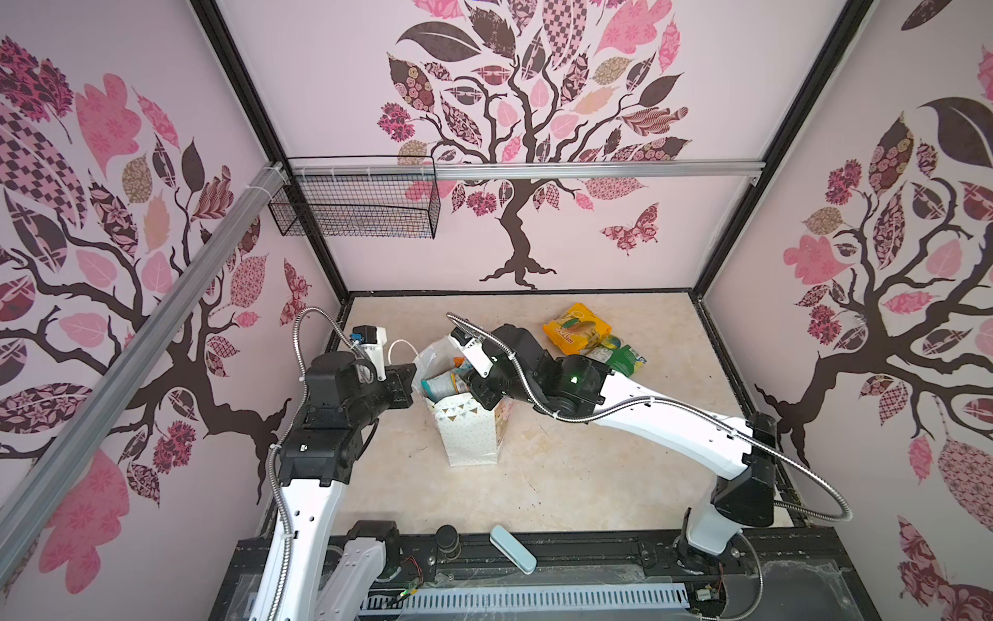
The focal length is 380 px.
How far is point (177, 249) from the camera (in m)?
0.640
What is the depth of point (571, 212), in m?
1.069
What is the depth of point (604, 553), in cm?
77.3
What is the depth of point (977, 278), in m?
0.543
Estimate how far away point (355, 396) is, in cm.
52.7
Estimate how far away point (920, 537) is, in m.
0.627
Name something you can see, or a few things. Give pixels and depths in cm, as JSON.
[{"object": "black wire basket", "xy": [398, 196], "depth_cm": 96.4}, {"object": "black base rail", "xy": [408, 566], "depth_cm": 73.5}, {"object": "black knob on base", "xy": [447, 536], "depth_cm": 68.7}]
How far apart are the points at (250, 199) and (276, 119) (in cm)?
21.4
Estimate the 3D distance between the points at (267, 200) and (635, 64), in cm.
84.1
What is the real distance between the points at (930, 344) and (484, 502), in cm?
84.3
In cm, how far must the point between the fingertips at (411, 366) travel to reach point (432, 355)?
9.3
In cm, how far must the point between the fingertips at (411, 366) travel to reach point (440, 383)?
9.9
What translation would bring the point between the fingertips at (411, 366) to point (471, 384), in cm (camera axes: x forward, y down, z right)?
-11.9, 1.6, 12.4
